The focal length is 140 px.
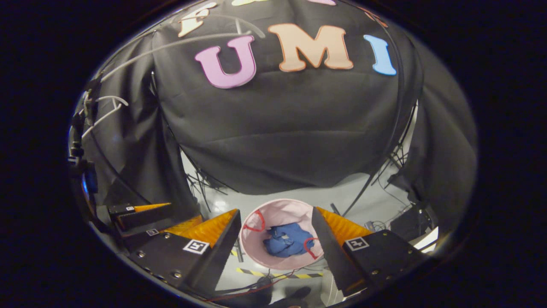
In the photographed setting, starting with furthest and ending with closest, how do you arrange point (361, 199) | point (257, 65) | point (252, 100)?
point (361, 199)
point (252, 100)
point (257, 65)

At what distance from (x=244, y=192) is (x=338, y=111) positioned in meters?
1.10

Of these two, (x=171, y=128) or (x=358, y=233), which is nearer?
(x=358, y=233)

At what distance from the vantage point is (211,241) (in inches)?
3.05

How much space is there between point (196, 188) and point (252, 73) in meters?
1.20

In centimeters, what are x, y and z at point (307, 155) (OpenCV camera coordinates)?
(20.3, -1.3, 82.2)

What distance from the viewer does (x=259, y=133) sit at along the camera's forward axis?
0.71m

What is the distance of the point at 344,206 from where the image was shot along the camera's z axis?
1.05 m

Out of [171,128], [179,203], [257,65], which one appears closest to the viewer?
[257,65]

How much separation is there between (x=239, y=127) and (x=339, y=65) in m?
0.61

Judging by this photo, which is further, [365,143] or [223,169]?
[223,169]

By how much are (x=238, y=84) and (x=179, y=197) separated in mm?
901

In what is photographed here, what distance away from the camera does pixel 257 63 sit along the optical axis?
45.1cm

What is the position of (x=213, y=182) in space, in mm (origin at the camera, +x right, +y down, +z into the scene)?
(-581, 269, 1184)

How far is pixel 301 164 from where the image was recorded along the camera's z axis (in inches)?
34.60

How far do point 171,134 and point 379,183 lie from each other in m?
1.90

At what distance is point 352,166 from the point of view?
931 mm

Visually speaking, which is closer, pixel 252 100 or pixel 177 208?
pixel 252 100

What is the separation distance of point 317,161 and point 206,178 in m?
0.94

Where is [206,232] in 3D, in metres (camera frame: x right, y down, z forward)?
(-0.058, 0.072, 0.088)

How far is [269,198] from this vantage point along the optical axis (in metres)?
1.23

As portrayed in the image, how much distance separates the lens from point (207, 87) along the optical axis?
532 mm

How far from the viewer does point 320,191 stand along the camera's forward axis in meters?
1.21
